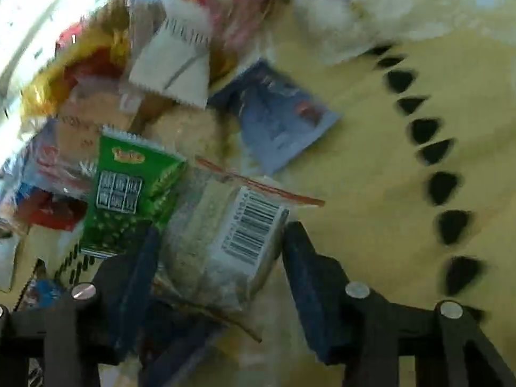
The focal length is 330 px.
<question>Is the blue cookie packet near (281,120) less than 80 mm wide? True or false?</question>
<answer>true</answer>
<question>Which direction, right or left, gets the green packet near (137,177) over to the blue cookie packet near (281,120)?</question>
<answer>right</answer>
